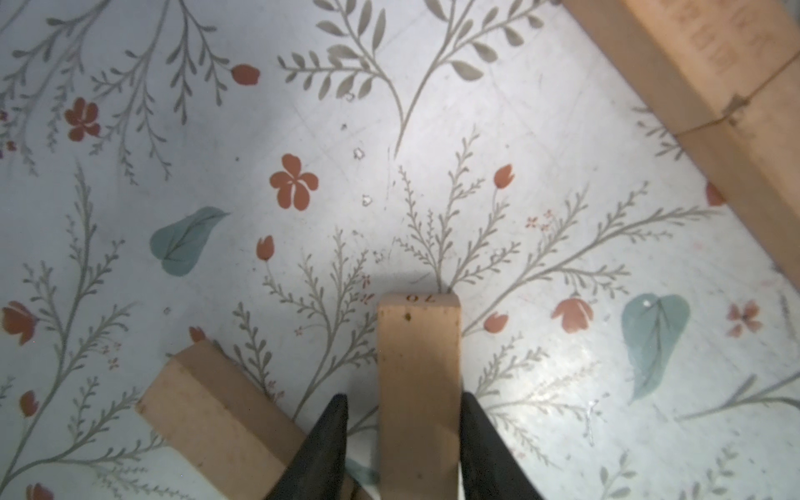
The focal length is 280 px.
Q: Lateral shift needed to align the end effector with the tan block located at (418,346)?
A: right by 5 mm
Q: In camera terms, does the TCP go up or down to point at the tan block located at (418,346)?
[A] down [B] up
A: B
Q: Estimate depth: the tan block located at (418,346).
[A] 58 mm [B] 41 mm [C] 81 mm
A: C
